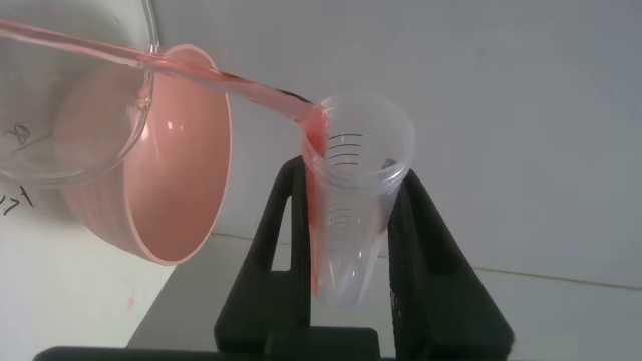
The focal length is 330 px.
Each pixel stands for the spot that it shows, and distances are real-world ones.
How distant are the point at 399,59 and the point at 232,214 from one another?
0.27 m

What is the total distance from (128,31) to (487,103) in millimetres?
307

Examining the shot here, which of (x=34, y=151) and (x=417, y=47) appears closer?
(x=34, y=151)

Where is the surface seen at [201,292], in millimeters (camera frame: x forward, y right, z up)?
(376, -136, -125)

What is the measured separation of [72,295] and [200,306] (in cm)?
15.2

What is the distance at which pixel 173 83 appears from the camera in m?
0.24

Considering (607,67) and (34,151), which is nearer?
(34,151)

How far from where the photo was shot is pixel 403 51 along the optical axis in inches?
10.85

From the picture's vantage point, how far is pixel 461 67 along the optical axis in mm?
279

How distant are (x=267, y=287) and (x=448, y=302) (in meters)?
0.04

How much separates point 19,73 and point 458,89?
310 millimetres

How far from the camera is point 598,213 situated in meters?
0.35

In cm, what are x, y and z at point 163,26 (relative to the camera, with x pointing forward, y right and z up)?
(28.5, -13.7, 13.9)

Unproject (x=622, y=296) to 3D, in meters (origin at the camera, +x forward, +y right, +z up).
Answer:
(0.413, 0.389, -0.144)

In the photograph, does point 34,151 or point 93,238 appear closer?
point 34,151

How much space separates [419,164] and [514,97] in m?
0.10

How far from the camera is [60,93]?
19.4 cm

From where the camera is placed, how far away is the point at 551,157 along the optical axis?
1.050 feet

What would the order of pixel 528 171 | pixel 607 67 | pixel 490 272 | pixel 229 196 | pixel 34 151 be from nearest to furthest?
pixel 34 151, pixel 607 67, pixel 528 171, pixel 229 196, pixel 490 272

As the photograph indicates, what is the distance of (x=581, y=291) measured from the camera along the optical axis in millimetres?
415

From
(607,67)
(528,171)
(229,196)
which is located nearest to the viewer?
(607,67)

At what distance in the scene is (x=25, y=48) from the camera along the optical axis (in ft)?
0.57

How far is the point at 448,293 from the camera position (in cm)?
7.3
